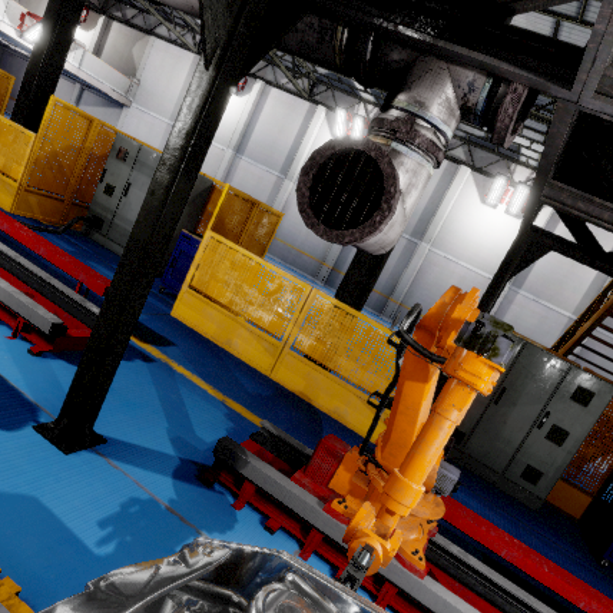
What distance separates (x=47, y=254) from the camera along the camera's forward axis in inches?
223

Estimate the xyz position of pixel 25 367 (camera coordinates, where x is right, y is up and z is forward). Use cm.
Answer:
(-247, -56, 419)

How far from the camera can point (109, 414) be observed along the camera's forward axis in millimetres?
4054

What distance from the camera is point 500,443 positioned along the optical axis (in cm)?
674

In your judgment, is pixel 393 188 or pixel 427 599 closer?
pixel 393 188

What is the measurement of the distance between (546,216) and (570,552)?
17404 mm

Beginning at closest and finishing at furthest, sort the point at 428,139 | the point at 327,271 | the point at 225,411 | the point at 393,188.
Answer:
the point at 393,188 < the point at 428,139 < the point at 225,411 < the point at 327,271

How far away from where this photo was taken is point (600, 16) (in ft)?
5.82

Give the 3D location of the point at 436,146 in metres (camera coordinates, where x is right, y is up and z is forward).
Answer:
(0.81, 0.97, 2.85)

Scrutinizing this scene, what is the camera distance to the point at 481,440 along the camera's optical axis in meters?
6.85

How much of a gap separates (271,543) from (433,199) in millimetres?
20879

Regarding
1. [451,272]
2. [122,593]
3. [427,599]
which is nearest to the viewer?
[122,593]

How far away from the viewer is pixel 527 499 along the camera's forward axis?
21.6 ft

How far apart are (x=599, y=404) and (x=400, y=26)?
5.95 metres

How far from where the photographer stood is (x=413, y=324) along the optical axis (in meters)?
2.77

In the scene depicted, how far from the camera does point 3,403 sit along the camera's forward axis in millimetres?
3584

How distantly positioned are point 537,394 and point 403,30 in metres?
5.65

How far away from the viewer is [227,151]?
26197 millimetres

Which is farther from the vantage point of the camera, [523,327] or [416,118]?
[523,327]

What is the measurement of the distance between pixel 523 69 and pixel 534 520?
608cm

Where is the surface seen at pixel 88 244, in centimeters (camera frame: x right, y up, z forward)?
(-426, 118, 945)

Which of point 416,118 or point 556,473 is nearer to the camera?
point 416,118

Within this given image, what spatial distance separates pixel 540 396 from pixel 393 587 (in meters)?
4.54
